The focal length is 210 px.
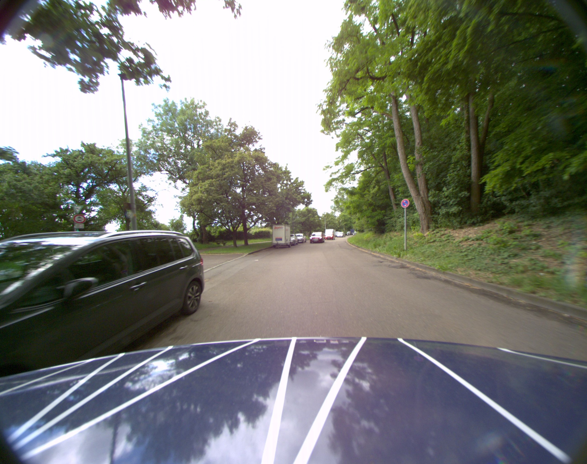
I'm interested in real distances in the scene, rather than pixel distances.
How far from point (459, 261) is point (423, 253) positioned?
6.62 ft

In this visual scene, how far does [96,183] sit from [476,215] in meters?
29.6

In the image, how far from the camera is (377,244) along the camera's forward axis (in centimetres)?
1446

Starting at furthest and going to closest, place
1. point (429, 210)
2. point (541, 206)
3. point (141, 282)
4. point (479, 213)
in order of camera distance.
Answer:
1. point (429, 210)
2. point (479, 213)
3. point (541, 206)
4. point (141, 282)

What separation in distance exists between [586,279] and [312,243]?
966 inches

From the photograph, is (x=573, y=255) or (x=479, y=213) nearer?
(x=573, y=255)

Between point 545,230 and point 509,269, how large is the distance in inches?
106

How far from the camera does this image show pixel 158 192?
30.3m

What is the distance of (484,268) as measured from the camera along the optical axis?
599cm

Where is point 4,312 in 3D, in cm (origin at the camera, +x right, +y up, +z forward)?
(-225, -61, 160)

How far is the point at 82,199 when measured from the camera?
20420 mm

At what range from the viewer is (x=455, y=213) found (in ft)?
31.8

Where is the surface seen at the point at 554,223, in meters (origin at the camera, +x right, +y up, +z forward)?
(8.53, 0.34, 6.78)

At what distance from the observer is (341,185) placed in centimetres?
1905

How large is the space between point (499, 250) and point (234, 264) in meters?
10.8

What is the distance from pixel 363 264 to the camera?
9.90 m

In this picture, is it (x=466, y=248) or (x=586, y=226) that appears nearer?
(x=586, y=226)

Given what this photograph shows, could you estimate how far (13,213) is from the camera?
1470cm

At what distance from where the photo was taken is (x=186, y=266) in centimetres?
405

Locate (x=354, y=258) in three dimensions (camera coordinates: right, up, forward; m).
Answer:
(3.37, -1.37, 11.52)

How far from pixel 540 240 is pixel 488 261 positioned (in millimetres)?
1507

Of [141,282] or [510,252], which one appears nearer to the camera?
[141,282]

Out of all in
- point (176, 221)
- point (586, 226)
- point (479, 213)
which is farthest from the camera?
point (176, 221)
